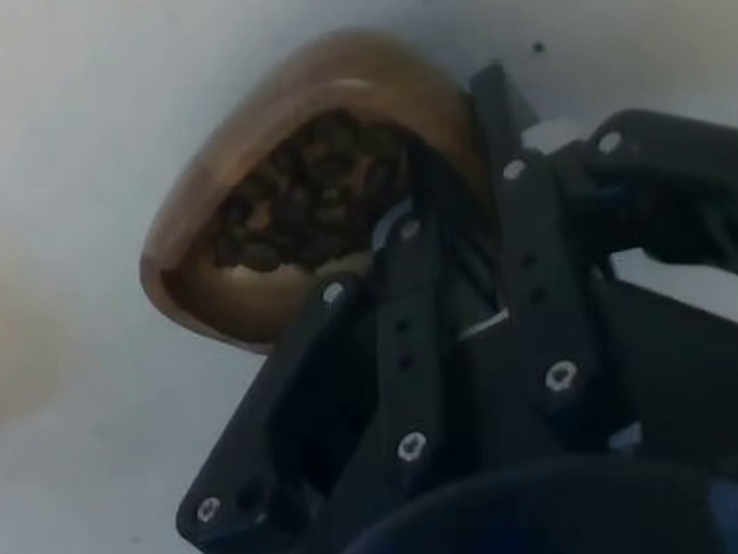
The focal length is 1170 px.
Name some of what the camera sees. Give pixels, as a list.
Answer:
- coffee beans (305, 194)

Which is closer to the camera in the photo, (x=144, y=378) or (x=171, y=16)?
(x=171, y=16)

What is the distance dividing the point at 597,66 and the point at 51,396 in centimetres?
24.5

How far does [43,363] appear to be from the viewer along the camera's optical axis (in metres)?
0.433

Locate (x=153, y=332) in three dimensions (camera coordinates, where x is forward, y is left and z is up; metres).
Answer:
(0.413, 0.076, -0.019)

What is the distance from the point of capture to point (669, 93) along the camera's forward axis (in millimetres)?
319

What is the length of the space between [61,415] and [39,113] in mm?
144

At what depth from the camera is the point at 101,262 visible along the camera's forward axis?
394 mm

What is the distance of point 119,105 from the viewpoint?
348 millimetres

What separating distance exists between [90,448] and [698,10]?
0.287 meters

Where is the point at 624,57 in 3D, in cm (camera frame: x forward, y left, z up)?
(31.3, -6.7, 5.8)

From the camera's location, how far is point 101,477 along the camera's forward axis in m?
0.477

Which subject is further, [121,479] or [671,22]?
[121,479]

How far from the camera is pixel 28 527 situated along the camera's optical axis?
1.675 feet

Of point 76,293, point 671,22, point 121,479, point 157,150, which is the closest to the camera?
point 671,22

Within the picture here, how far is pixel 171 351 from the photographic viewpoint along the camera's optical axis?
1.373 feet

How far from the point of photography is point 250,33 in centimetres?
32.5

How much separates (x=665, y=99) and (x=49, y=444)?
0.913 feet
